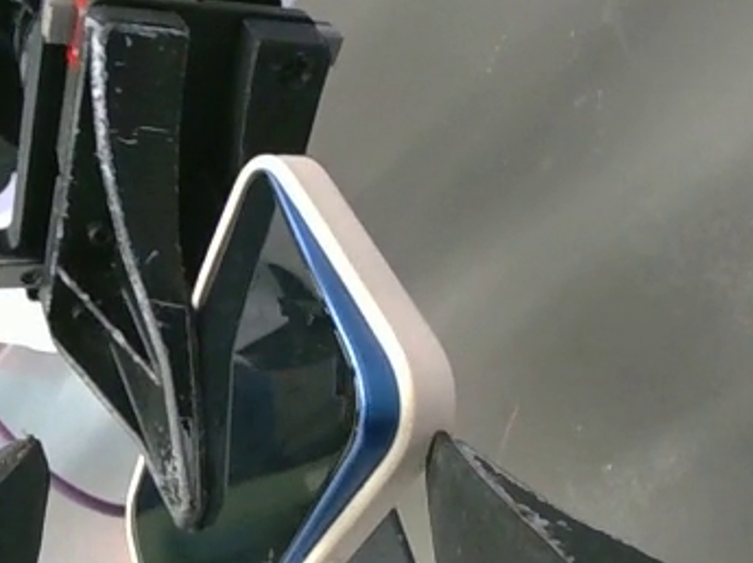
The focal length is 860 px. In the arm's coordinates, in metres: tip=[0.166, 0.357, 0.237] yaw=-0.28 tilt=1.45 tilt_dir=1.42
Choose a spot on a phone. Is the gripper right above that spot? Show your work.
Phone: pixel (330, 378)
Spot straight below the gripper: (311, 482)
Error right in the picture ≈ 0.012 m
Error up in the picture ≈ 0.015 m
Picture right, in the arm's axes = (cos(yaw), sin(yaw)) = (cos(-0.28), sin(-0.28)) = (0.961, -0.276)
Picture up, in the arm's axes = (-sin(yaw), cos(yaw)) = (0.276, 0.961)
Move = error right × picture right + error up × picture up = 0.012 × (0.961, -0.276) + 0.015 × (0.276, 0.961) = (0.016, 0.011) m
Goal = tip + move = (0.166, 0.357) + (0.016, 0.011) = (0.182, 0.368) m
Length of the move = √(0.016² + 0.011²) = 0.019 m
Lined up (within 0.02 m)? 0.019 < 0.02, so yes
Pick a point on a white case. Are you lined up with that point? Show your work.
White case: pixel (417, 356)
Spot straight below the gripper: (311, 482)
Error right in the picture ≈ 0.031 m
Error up in the picture ≈ 0.012 m
Picture right, in the arm's axes = (cos(yaw), sin(yaw)) = (cos(-0.28), sin(-0.28)) = (0.961, -0.276)
Picture up, in the arm's axes = (-sin(yaw), cos(yaw)) = (0.276, 0.961)
Move = error right × picture right + error up × picture up = 0.031 × (0.961, -0.276) + 0.012 × (0.276, 0.961) = (0.033, 0.003) m
Goal = tip + move = (0.166, 0.357) + (0.033, 0.003) = (0.199, 0.360) m
Length of the move = √(0.033² + 0.003²) = 0.033 m
Lined up (within 0.02 m)? 0.033 ≥ 0.02, so no
